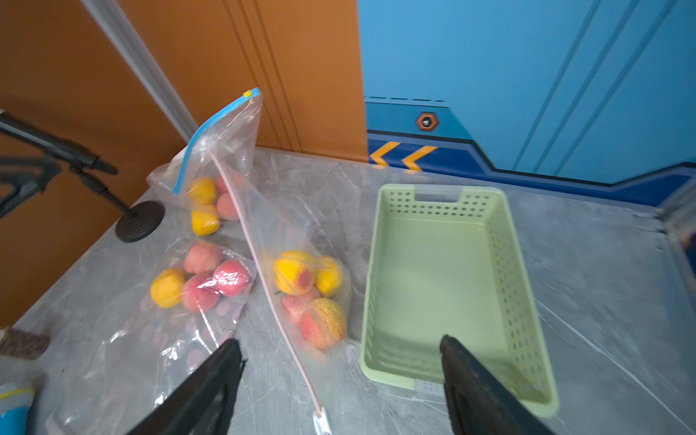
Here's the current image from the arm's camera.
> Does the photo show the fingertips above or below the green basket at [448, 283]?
The fingertips appear below the green basket at [448, 283] in the photo.
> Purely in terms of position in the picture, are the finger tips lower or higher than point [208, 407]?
The finger tips are higher in the picture.
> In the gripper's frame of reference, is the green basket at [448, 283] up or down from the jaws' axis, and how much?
It's 199mm down in the gripper's frame.
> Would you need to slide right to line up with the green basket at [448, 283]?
Yep
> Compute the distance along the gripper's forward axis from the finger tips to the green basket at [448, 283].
Roughly 262mm ahead of the tips.
